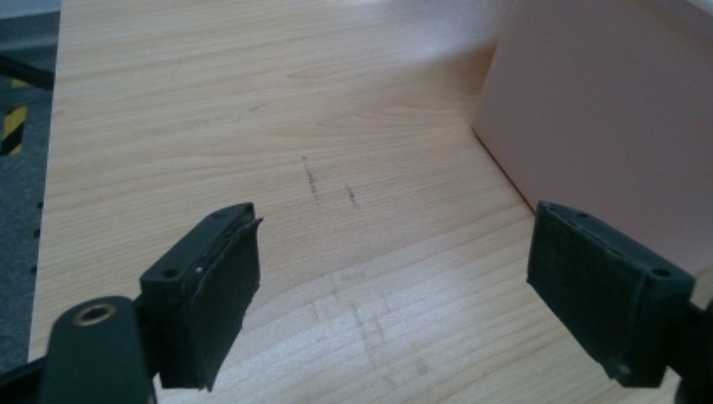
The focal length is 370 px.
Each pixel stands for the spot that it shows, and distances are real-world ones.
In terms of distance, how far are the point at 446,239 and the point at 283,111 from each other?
14.1 cm

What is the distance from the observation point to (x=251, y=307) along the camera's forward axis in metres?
0.183

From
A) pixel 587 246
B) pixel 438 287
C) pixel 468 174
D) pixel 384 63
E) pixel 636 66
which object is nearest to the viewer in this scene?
pixel 587 246

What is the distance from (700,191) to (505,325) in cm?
10.2

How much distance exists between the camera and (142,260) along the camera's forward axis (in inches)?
7.57

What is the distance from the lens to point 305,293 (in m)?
0.188

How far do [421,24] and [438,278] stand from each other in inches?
9.38

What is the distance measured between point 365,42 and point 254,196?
0.171 m

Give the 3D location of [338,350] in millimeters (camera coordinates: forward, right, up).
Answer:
(174, -9, -71)

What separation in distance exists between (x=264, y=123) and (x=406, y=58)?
0.130 meters

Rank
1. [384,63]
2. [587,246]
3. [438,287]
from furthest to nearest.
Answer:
[384,63], [438,287], [587,246]

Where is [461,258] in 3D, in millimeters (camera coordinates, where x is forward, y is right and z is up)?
(204, 59, -31)

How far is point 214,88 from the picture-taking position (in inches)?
10.43

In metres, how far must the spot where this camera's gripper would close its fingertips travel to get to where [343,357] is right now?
0.090

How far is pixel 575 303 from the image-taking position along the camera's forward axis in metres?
0.082

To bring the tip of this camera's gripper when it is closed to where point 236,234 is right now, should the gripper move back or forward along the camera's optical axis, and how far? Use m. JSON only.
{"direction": "back", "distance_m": 0.029}

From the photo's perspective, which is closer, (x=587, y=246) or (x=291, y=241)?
(x=587, y=246)

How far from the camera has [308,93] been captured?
0.880ft

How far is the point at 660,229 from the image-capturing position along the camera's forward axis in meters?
0.173

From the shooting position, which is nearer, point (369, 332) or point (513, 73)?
point (369, 332)

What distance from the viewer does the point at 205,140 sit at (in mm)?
238

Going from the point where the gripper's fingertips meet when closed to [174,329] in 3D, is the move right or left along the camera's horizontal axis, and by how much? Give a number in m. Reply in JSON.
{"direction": "left", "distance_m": 0.043}

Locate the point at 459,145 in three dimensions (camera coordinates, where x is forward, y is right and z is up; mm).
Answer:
(249, 70, 39)

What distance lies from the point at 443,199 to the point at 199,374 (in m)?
0.180

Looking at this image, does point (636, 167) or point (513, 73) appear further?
point (513, 73)

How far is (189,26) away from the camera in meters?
0.304

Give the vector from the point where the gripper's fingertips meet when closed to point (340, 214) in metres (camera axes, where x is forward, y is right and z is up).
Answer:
(0.101, -0.019, 0.000)
